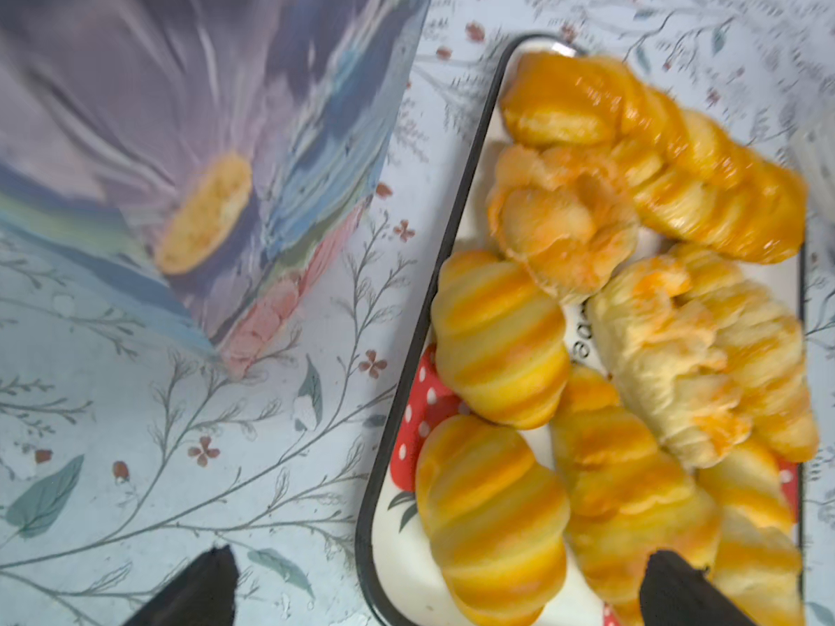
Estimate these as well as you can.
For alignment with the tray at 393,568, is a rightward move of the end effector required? No.
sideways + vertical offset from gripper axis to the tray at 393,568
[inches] Move 0.7in left and 4.4in down.
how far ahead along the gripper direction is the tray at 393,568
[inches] Roughly 3.3in ahead of the tips.
